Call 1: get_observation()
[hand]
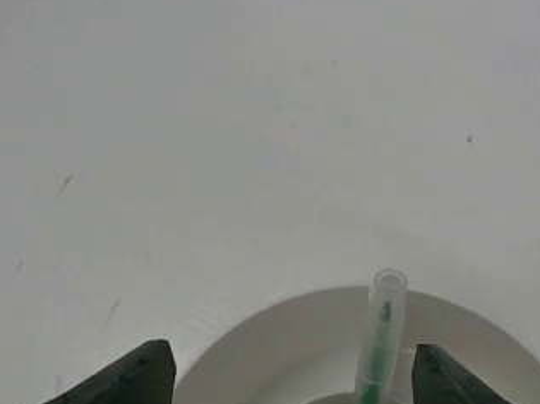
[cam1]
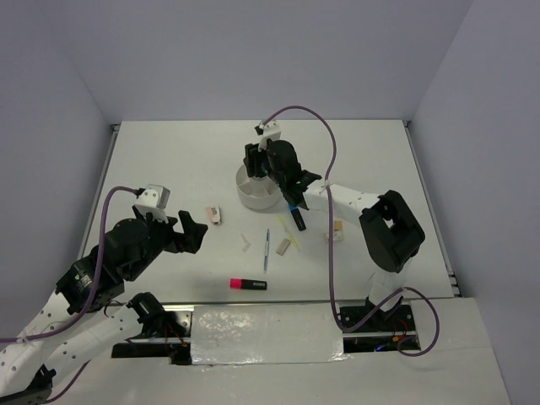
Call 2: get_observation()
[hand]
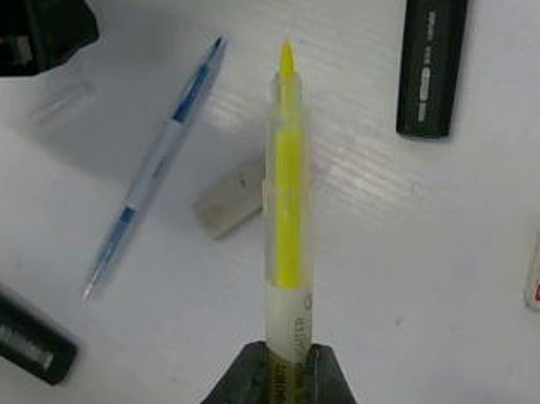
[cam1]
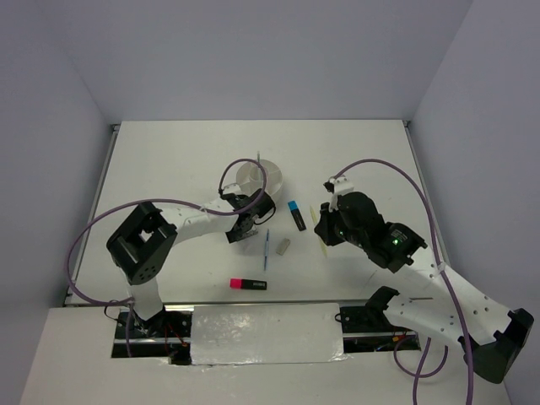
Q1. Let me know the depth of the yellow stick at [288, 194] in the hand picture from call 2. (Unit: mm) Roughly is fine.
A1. 129

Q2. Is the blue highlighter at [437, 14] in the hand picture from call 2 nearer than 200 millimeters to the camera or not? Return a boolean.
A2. false

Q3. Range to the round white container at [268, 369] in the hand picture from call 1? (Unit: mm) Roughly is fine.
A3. 241

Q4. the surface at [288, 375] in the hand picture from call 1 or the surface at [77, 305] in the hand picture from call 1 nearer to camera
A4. surface at [288, 375] in the hand picture from call 1

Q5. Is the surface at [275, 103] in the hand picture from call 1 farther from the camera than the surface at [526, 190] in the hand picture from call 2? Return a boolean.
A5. true

